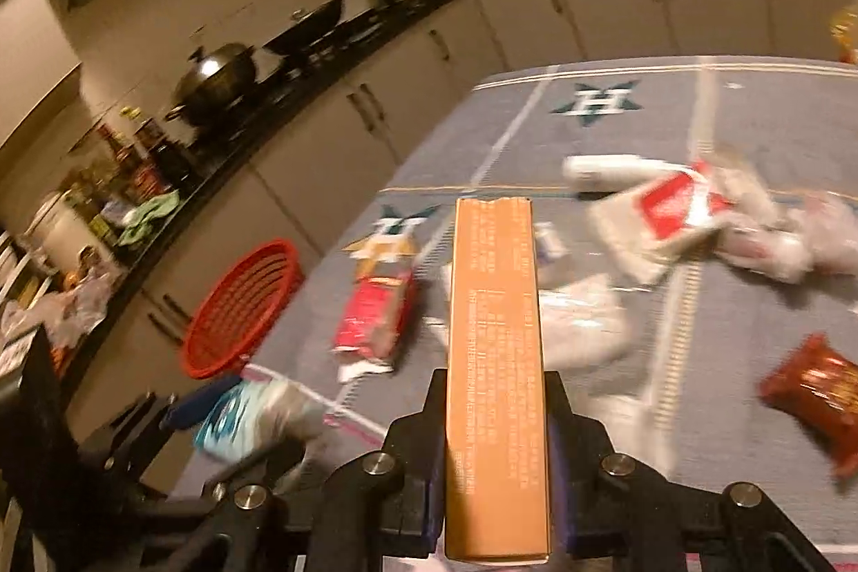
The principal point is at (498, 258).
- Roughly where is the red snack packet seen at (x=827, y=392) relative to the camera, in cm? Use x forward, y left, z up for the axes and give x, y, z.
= (14.2, -15.3, -5.5)
